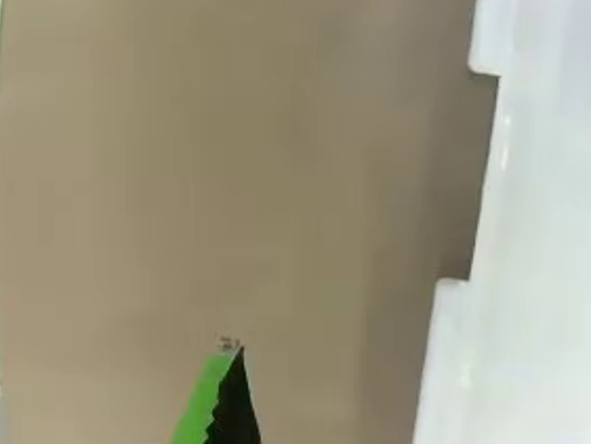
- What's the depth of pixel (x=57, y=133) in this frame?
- I'd say 16 inches.
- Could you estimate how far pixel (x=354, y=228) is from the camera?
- Pixel (x=354, y=228) sits about 15 inches away.
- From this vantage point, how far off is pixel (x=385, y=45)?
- Its depth is about 14 inches.
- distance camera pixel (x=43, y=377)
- 18 inches from the camera.
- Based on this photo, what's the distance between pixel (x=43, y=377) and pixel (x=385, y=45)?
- Best guess: 11 inches.
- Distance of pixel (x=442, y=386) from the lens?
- Somewhere near 15 inches.
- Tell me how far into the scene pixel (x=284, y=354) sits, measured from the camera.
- Looks like 16 inches.
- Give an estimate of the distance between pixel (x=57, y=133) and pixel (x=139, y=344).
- Around 5 inches, point to point.
